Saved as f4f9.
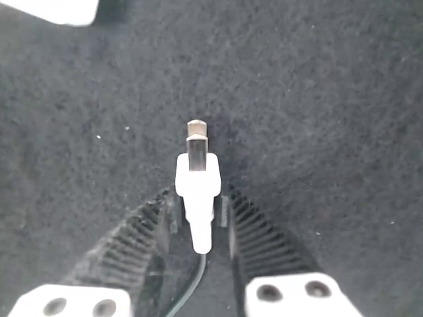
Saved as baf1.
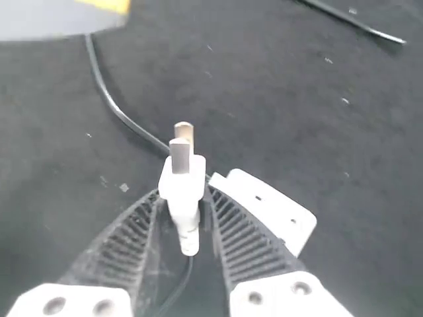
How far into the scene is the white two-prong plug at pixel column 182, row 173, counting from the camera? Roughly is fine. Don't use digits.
eleven centimetres
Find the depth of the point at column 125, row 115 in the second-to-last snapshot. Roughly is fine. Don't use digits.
eleven centimetres
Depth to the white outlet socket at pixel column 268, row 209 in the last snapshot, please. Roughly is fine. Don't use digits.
sixteen centimetres
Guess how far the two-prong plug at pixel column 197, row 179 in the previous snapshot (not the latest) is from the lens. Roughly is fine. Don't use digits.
ten centimetres
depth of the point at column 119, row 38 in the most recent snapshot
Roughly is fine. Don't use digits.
nineteen centimetres
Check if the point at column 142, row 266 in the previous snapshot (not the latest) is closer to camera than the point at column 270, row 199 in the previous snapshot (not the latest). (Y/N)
Y
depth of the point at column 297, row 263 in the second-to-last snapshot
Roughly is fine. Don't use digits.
eight centimetres
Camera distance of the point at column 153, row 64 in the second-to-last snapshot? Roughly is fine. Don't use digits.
ten centimetres
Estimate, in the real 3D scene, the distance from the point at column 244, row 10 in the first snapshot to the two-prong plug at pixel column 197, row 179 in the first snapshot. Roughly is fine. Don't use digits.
six centimetres
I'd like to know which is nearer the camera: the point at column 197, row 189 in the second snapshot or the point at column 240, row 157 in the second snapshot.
the point at column 197, row 189 in the second snapshot
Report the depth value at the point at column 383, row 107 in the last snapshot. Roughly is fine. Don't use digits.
nineteen centimetres
